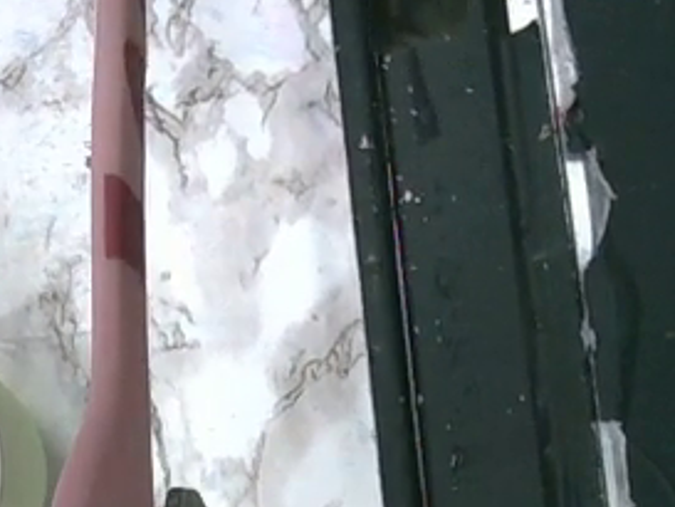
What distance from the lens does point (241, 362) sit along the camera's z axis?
350 mm

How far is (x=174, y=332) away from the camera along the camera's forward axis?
1.152 feet

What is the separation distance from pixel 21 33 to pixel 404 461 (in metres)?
0.218

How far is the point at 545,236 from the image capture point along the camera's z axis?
37.0 cm

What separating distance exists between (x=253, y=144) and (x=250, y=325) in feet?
0.224

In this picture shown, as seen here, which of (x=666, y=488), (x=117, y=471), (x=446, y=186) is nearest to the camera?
(x=117, y=471)

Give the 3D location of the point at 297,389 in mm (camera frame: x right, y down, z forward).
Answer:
(-14, 49, 349)

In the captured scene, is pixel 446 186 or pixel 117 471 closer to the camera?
pixel 117 471

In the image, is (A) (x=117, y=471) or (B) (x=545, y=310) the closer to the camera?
(A) (x=117, y=471)

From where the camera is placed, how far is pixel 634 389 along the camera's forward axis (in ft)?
1.170

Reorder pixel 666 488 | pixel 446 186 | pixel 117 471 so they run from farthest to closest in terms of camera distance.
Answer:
pixel 446 186 > pixel 666 488 > pixel 117 471

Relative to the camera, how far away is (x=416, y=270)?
364mm

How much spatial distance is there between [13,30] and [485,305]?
20.7cm

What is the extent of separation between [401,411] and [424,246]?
0.061 m

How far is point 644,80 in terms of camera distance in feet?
1.263

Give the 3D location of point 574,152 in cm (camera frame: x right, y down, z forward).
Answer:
(8.4, -3.5, 37.6)

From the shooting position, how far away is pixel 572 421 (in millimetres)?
353

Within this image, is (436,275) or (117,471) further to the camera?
(436,275)

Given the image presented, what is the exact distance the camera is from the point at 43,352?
346mm

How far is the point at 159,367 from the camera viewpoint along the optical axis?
34.7 centimetres

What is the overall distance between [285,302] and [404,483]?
78mm

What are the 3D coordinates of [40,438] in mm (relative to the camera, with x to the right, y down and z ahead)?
(-107, 66, 336)
